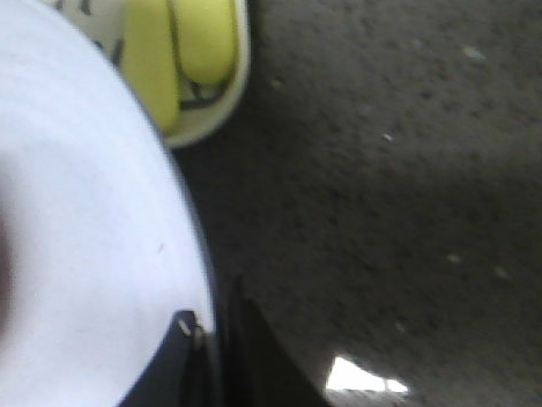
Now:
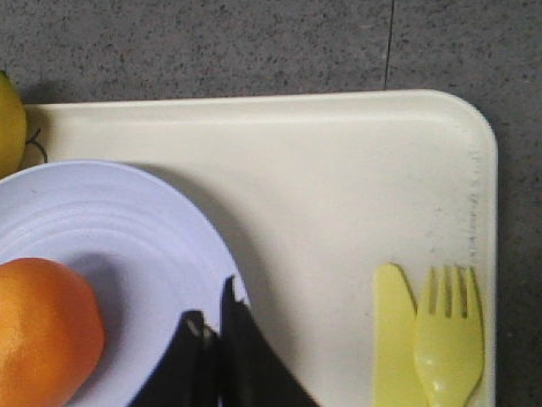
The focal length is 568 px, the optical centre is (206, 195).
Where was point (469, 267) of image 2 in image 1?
out of view
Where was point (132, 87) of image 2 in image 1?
out of view
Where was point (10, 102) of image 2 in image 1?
out of view
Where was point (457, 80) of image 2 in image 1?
out of view
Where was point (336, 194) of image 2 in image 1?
out of view
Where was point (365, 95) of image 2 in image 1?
out of view
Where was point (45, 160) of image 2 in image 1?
out of view
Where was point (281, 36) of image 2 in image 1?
out of view
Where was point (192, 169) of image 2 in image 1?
out of view
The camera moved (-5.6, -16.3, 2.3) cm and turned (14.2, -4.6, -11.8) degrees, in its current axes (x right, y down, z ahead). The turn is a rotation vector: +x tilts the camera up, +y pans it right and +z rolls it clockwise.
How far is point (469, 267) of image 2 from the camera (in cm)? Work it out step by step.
Match in image 1: out of view, so can't triangulate
Depth by eye ≈ 23.8 cm
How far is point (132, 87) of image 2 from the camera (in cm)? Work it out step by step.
Match in image 1: out of view, so can't triangulate
Depth by eye ≈ 34.7 cm
